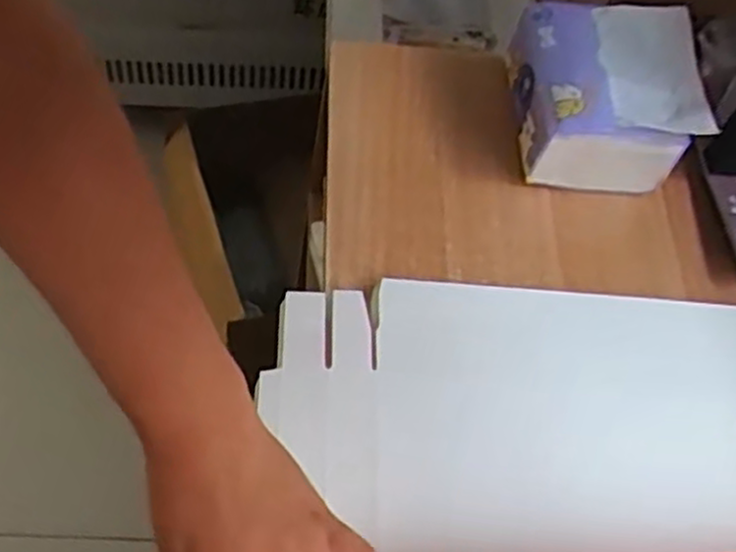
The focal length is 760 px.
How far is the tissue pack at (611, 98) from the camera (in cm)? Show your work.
Opposite edges: (512, 98), (707, 98)
Physical size ~ 14.4 cm
Size in pixels = 707 - 512 = 195 px
Depth = focal length * physical size / size in pixels = 760 * 14.4 / 195 = 56.1 cm
